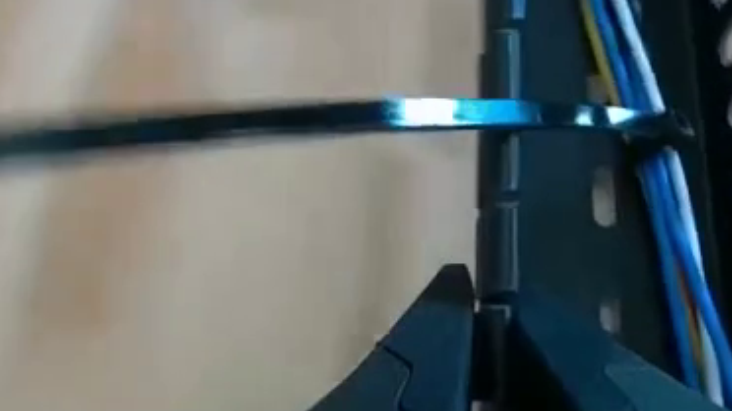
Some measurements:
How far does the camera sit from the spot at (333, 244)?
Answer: 15.4 cm
